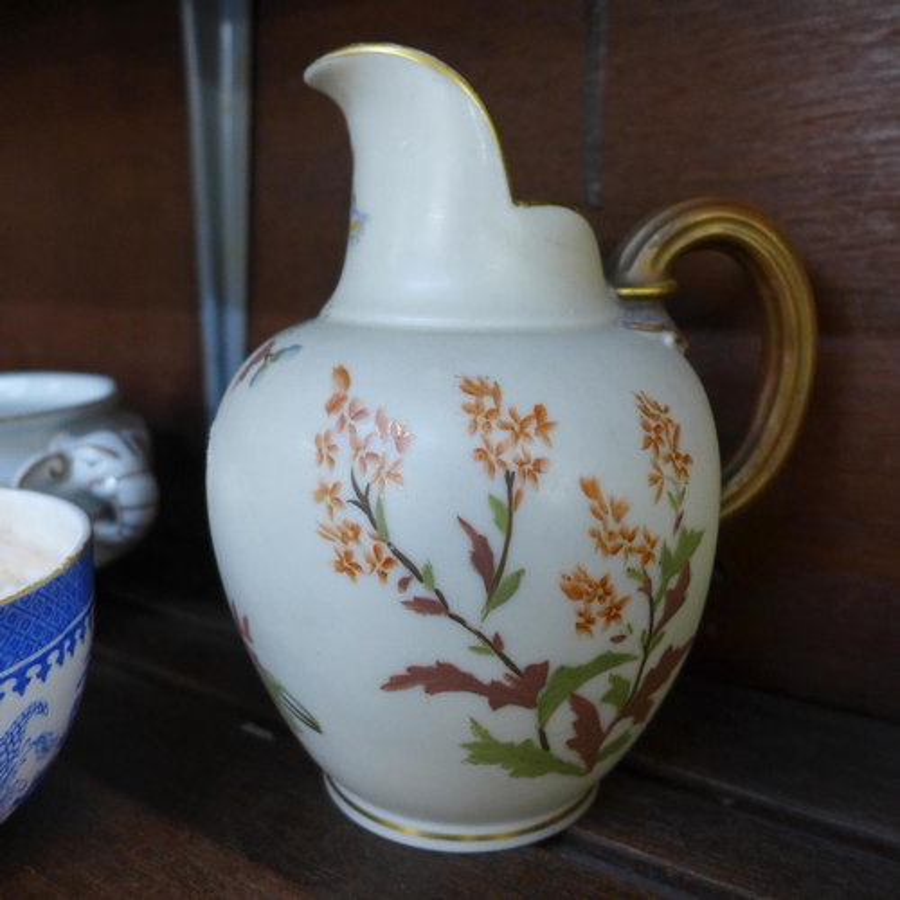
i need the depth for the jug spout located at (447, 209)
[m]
Maybe 0.278 m.

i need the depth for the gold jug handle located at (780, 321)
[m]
Maybe 0.309 m.

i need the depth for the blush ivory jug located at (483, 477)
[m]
Maybe 0.257 m.

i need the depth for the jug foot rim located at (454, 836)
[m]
Maybe 0.292 m.

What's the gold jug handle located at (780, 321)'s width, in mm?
I'd estimate 39 mm.

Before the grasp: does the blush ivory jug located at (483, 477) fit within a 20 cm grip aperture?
Yes.

